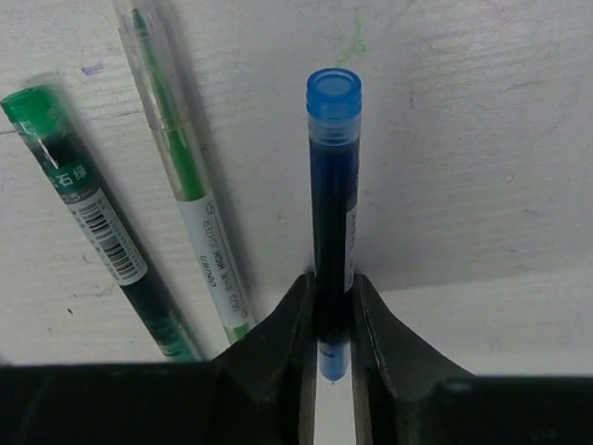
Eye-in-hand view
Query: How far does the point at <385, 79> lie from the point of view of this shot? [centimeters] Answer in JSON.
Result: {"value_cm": 11.0}
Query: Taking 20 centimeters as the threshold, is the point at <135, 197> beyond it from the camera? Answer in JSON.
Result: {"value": false}
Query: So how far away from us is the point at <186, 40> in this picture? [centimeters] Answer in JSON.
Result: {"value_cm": 10.8}
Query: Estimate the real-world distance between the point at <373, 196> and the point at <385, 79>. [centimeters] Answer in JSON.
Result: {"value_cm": 3.3}
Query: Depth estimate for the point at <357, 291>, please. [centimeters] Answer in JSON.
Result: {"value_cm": 12.5}
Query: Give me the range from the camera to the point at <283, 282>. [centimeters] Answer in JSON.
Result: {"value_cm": 15.2}
